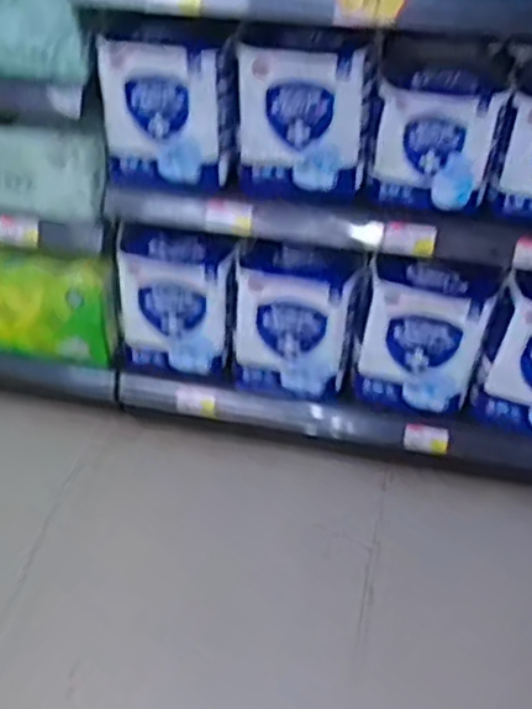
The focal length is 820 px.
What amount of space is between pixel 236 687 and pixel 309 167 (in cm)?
111.6

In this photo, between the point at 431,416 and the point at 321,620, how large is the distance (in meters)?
0.52

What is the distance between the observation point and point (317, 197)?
1.52 m

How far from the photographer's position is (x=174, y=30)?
4.450 ft

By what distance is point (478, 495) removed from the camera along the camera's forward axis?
1.86 meters

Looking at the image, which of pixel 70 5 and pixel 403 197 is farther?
pixel 403 197

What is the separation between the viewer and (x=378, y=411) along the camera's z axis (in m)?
1.78

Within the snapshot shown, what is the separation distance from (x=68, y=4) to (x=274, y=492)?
3.672 ft

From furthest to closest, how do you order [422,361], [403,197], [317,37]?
[422,361] → [403,197] → [317,37]

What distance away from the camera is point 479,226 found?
1.53m

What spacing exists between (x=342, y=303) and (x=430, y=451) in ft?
1.36

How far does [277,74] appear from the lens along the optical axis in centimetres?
139.4

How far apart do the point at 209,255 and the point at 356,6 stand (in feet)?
1.77

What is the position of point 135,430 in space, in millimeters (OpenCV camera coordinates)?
(-313, 186, 1930)

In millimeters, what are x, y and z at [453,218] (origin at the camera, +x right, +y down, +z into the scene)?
(339, -242, 1533)

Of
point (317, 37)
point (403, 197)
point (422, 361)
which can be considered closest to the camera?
point (317, 37)

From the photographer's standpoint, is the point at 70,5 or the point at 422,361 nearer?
the point at 70,5

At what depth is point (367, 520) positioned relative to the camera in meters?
1.86

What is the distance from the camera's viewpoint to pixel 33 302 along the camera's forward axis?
1749mm

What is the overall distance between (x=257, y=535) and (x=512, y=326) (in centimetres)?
74.5

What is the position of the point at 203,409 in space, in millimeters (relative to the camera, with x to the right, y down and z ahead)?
(-140, 126, 1788)

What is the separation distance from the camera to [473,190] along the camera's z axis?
4.947 ft
